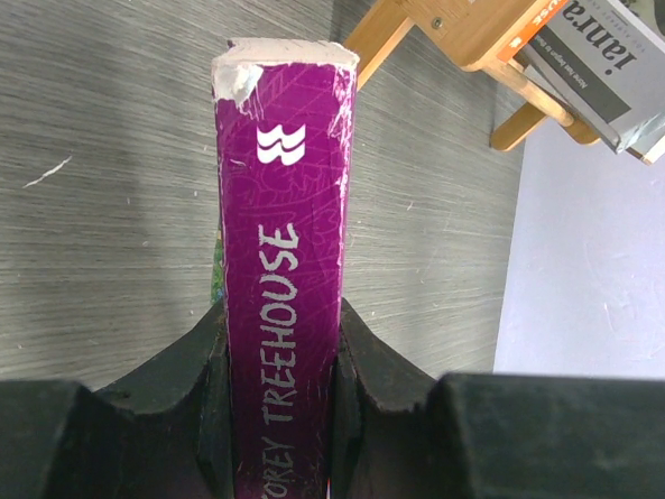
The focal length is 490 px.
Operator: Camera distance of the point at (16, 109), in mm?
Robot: Somewhere near 194 millimeters.
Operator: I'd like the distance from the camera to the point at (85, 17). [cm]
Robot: About 21.3 centimeters.
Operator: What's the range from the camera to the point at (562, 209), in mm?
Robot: The camera is 735 millimeters from the point at (562, 209).
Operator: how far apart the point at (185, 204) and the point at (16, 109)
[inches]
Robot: The distance is about 3.9 inches.
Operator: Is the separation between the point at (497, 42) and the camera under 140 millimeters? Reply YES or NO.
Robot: NO
